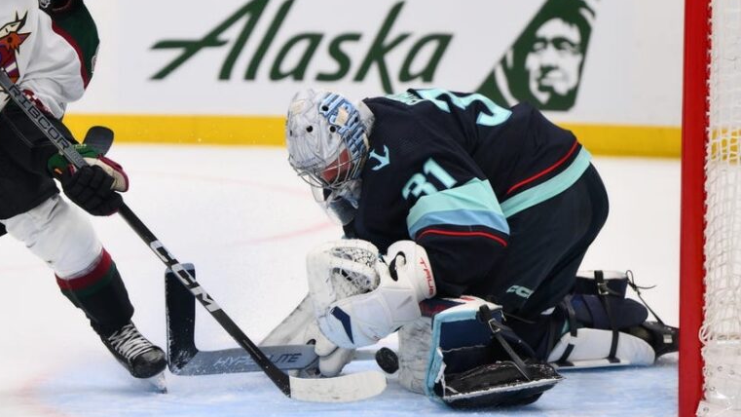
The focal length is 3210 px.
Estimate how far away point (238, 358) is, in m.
6.285
